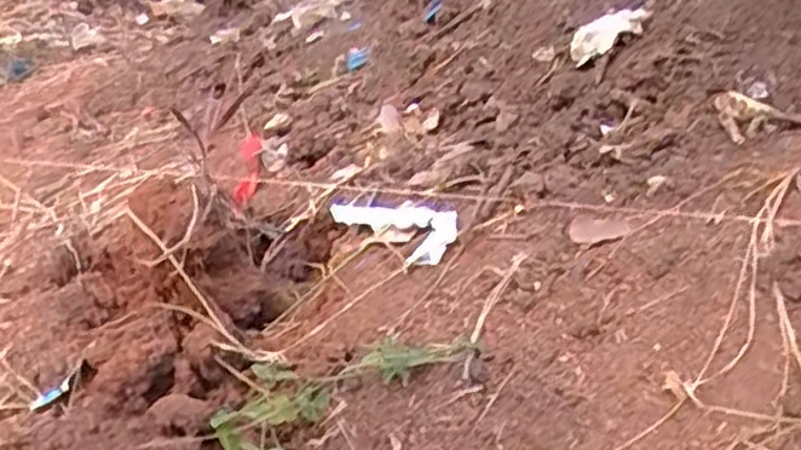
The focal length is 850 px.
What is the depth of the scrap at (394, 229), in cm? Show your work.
Opposite edges: (332, 218), (458, 215)
True span ≈ 12.6 cm
Apparent span = sqrt((458 - 332)^2 + (218 - 215)^2) = 126 px
Distance = focal length * true span / apparent span = 850 * 12.6 / 126 = 85.0 cm
